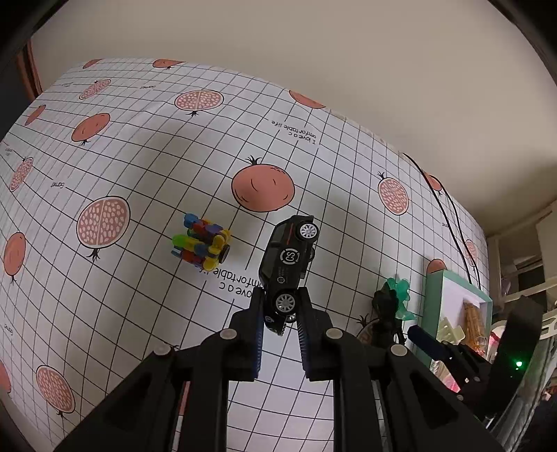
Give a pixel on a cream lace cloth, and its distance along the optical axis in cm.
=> I can't answer that: there isn't a cream lace cloth in the photo.
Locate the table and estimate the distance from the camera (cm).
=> column 139, row 167, 18.3 cm
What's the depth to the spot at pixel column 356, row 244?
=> 21.9 cm.
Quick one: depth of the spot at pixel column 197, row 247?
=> 14.7 cm.
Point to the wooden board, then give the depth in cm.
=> No wooden board in view, so I can't say.
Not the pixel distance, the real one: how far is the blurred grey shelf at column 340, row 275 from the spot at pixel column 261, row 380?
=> This image doesn't seem to have a blurred grey shelf in it.
